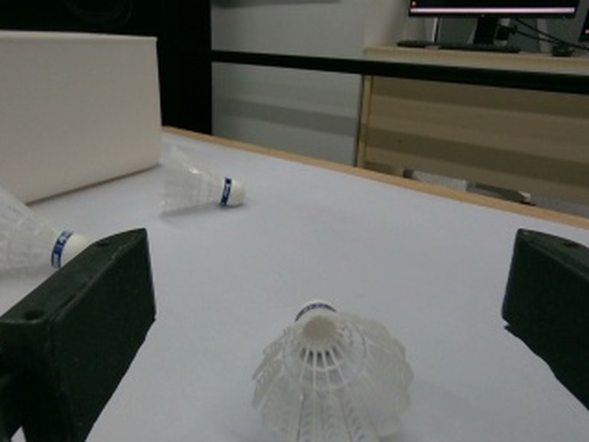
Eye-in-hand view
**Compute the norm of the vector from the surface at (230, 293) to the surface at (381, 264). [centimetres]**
My estimate is 11.5 cm.

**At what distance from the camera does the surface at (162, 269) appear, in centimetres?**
It's roughly 28.4 cm from the lens.

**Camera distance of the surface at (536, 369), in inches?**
Depth: 8.2 in.

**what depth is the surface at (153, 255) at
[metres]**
Looks like 0.304 m.

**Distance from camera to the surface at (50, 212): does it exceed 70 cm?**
No

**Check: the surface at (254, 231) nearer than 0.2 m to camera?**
No

